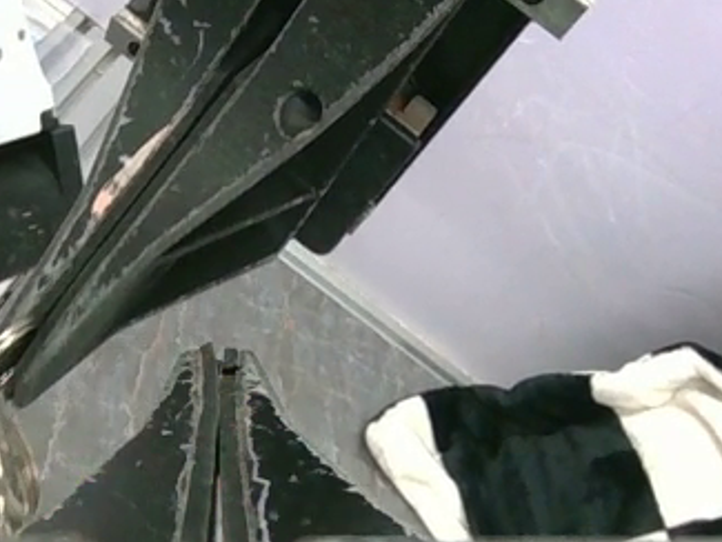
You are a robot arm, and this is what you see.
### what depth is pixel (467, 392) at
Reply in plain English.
The camera is separated from pixel (467, 392) by 71 cm.

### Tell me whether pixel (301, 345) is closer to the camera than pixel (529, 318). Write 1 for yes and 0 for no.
1

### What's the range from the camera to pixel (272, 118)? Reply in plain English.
Along the camera's viewing axis, pixel (272, 118) is 17 cm out.

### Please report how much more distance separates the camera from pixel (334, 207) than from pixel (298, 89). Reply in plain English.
In this image, pixel (334, 207) is behind pixel (298, 89) by roughly 5 cm.

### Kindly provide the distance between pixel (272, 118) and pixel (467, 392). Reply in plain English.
A straight line from pixel (272, 118) to pixel (467, 392) would be 56 cm long.

